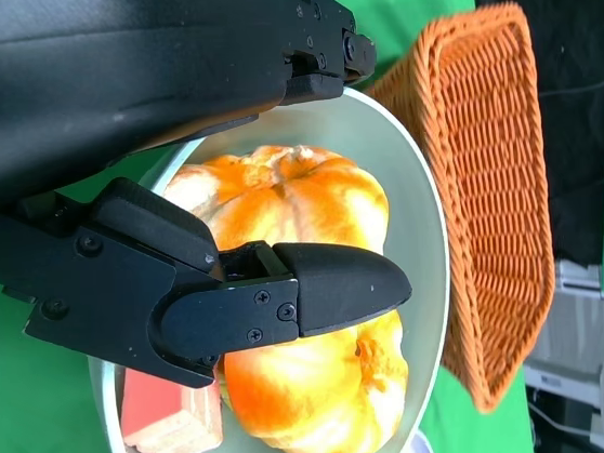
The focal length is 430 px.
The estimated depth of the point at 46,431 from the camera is 7.7 in.
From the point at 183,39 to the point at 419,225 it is 6.5 in.
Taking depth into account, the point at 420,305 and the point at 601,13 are 29.8 in apart.
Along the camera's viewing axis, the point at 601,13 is 27.2 in out.
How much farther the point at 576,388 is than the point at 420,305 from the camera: 34.7 in.
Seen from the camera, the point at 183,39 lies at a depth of 2.5 in.
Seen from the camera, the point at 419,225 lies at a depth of 8.2 in.
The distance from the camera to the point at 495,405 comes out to 13.1 in.
